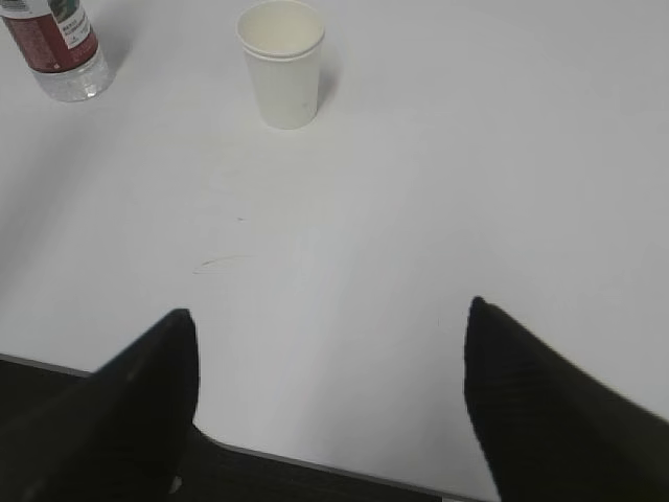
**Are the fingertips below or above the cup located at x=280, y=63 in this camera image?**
The fingertips appear below the cup located at x=280, y=63 in the camera image.

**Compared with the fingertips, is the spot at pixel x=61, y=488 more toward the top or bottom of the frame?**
The spot at pixel x=61, y=488 is closer to the bottom edge than the fingertips.

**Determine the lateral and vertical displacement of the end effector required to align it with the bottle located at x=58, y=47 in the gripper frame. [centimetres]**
Relative to where the gripper currently aims, the bottle located at x=58, y=47 lies 22.6 cm to the left and 3.4 cm up.

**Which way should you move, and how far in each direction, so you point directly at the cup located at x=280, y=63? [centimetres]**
To point right at the cup located at x=280, y=63, I need to shift 3.4 cm to the left and 2.7 cm up.

